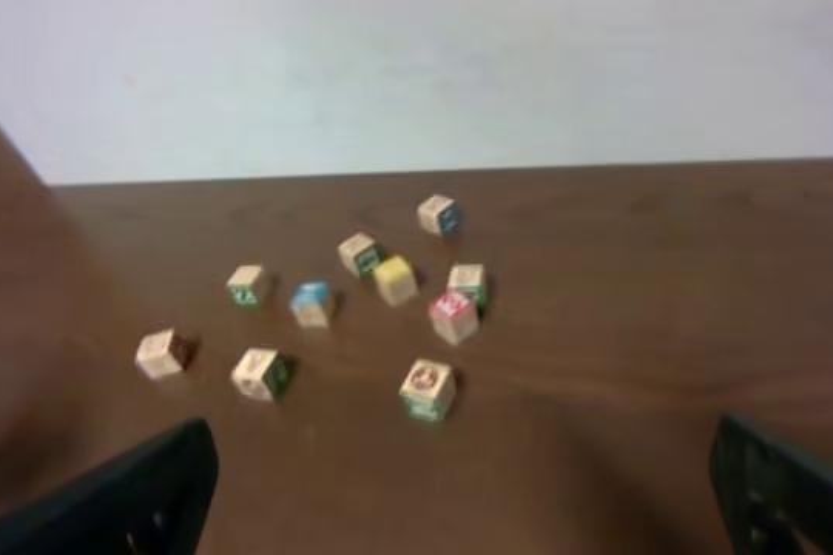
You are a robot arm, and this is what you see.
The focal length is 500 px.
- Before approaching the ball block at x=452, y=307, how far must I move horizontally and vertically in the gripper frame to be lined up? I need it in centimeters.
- left: 0.3 cm and down: 12.9 cm
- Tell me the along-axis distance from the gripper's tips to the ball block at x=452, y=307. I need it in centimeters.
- 30.1 cm
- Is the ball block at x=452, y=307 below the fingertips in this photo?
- no
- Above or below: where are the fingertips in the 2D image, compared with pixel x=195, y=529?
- above
